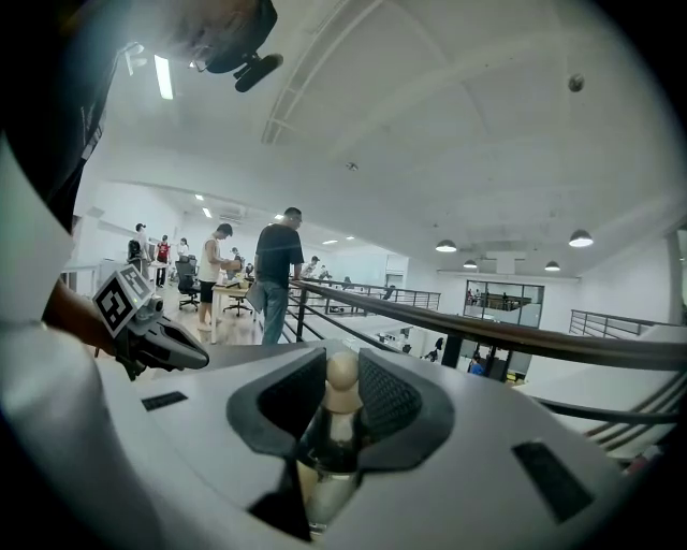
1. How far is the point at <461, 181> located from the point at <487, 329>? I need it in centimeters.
347 cm
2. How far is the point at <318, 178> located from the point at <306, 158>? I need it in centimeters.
46 cm
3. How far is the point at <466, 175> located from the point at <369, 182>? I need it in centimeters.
198 cm
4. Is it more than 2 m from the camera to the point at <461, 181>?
yes
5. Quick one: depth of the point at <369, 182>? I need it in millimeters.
3258 mm
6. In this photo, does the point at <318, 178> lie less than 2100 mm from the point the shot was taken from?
no
